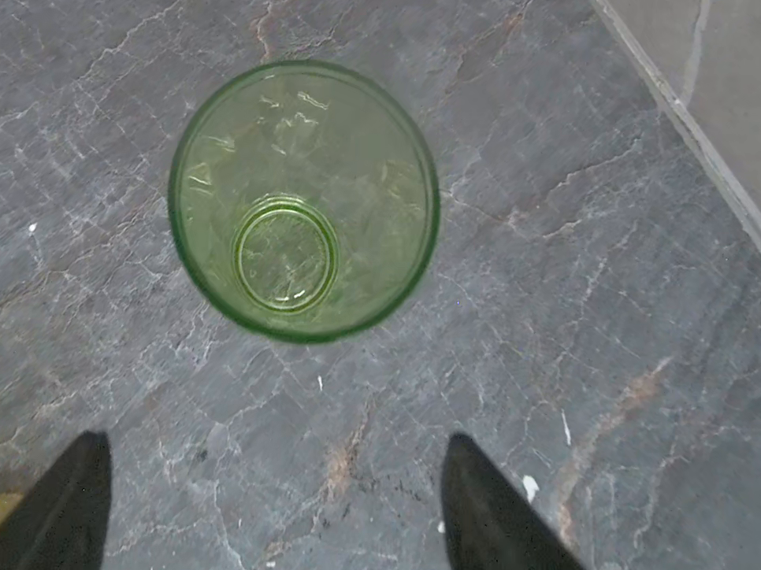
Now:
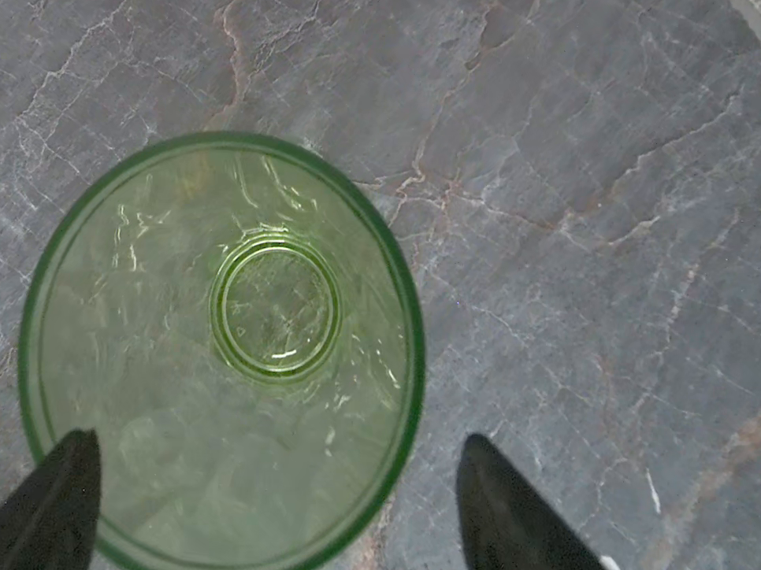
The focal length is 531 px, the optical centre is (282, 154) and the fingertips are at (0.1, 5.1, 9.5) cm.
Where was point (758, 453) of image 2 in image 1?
[642, 403]
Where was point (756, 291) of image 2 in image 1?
[646, 283]
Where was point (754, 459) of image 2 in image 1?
[640, 407]
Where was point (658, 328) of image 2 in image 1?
[576, 303]
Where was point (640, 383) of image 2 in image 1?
[561, 344]
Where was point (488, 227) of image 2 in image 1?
[454, 214]
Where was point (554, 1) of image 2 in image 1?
[513, 52]
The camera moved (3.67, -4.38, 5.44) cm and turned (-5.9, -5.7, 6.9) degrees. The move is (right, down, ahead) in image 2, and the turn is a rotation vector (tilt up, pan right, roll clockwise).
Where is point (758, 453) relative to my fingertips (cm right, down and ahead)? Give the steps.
In image 1: (642, 403)
Lens distortion: small
Without the rotation = (642, 403) rotated by (5.9, 5.7, -6.9) degrees = (734, 307)
Parallax in y = 307 - 453 = -146 px
Pixels from centre = 307 - 154 = 153 px
Depth = (focal length * move down - pixels from centre * move ahead) / parallax = (531 * (-4.38) - 153 * 5.44) / (-146) = (-2325.78 - 832.32) / (-146) = -3158.1 / (-146) = 21.6 cm
Right of the camera ~ 19.5 cm
Down from the camera ~ 11.4 cm
From the fingertips = (right, down, depth) - fingertips = (19.5, 11.4, 21.6) - (0.1, 5.1, 9.5) = (19.4, 6.3, 12.1) cm
Between the fingers? no
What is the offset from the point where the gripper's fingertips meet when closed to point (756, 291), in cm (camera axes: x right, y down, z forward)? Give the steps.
In image 1: (646, 283)
Lens distortion: small
Without the rotation = (646, 283) rotated by (5.9, 5.7, -6.9) degrees = (733, 184)
Parallax in y = 184 - 291 = -107 px
Pixels from centre = 184 - 154 = 30 px
Depth = (focal length * move down - pixels from centre * move ahead) / parallax = (531 * (-4.38) - 30 * 5.44) / (-107) = (-2325.78 - 163.2) / (-107) = -2488.98 / (-107) = 23.3 cm
Right of the camera ~ 20.9 cm
Down from the camera ~ 5.6 cm
From the fingertips = (right, down, depth) - fingertips = (20.9, 5.6, 23.3) - (0.1, 5.1, 9.5) = (20.8, 0.5, 13.8) cm
Between the fingers? no
